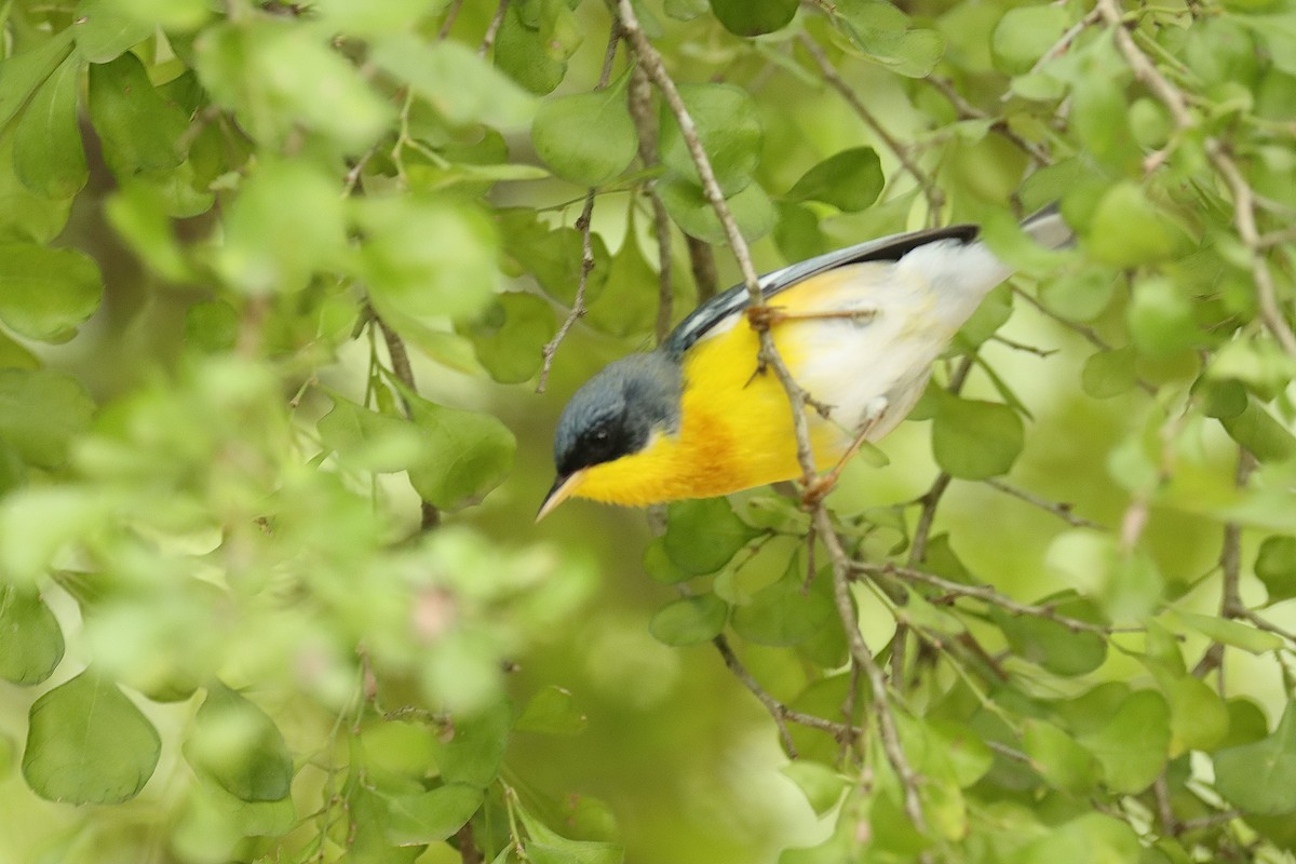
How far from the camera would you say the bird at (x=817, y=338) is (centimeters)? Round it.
38
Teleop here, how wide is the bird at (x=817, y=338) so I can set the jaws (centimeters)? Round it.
4
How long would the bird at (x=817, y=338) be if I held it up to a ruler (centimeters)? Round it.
11
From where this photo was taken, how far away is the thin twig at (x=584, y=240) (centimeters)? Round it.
33
